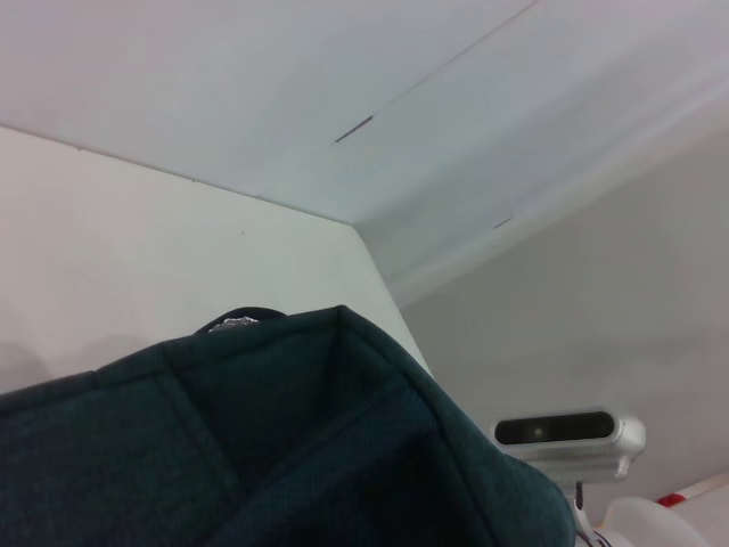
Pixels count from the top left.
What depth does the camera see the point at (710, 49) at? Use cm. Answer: About 89.6 centimeters.
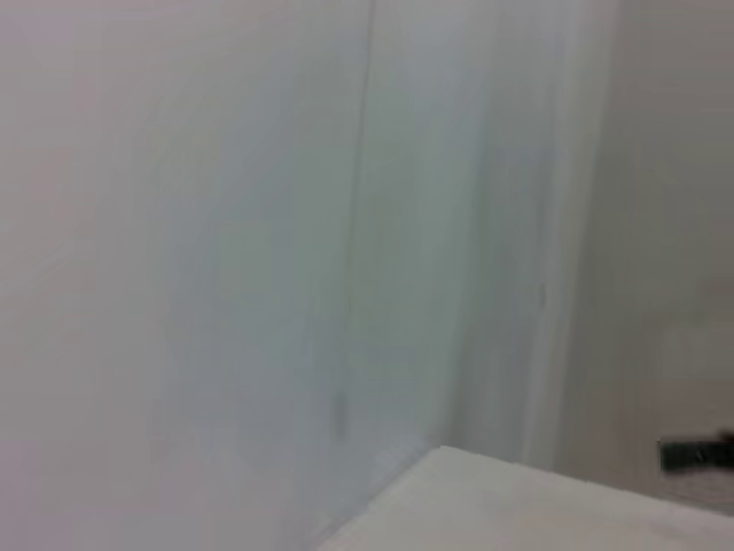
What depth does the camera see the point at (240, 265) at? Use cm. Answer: About 46.9 centimeters.
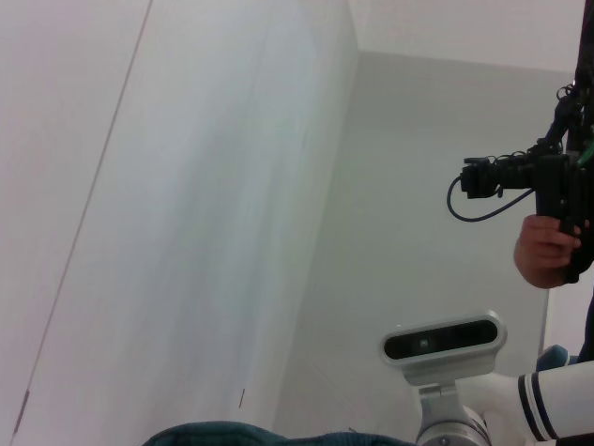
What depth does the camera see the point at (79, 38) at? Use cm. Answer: About 56.7 centimeters.
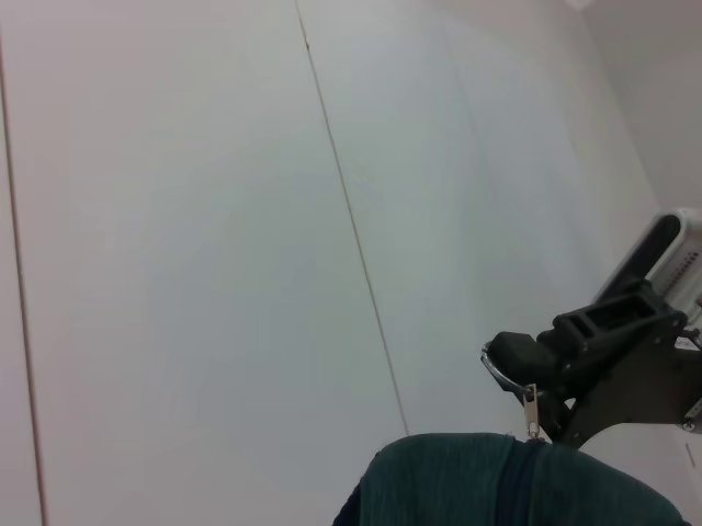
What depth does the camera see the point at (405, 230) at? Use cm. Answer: About 83.1 centimeters.
